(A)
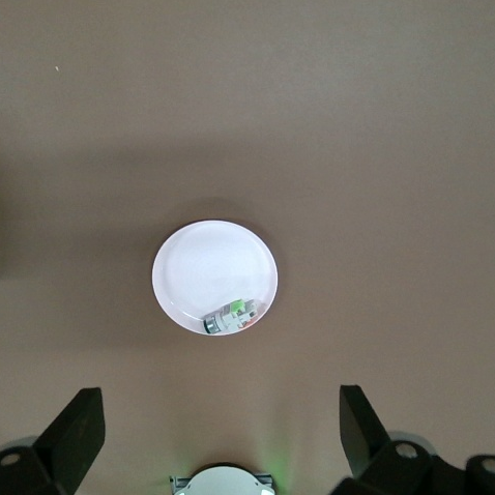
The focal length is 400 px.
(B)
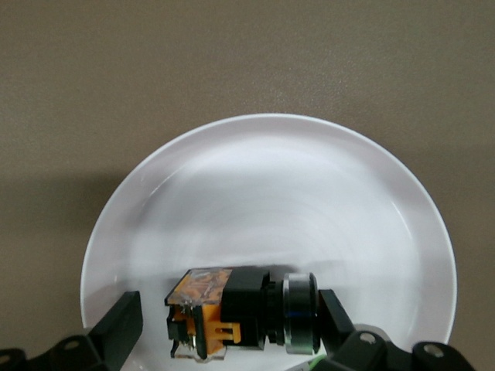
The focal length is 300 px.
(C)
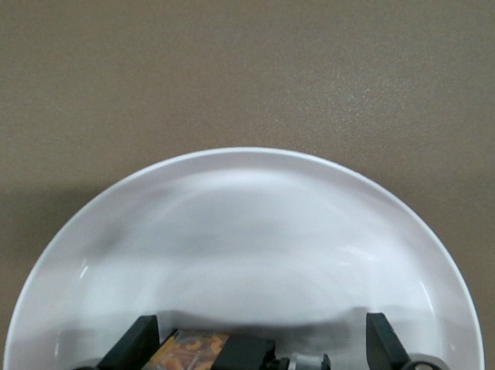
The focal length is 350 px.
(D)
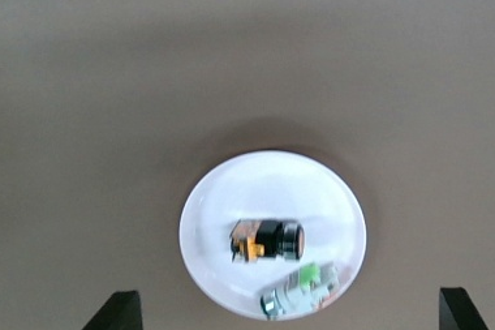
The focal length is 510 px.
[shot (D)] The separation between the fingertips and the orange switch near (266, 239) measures 32 centimeters.
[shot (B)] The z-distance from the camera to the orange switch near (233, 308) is 13 centimeters.
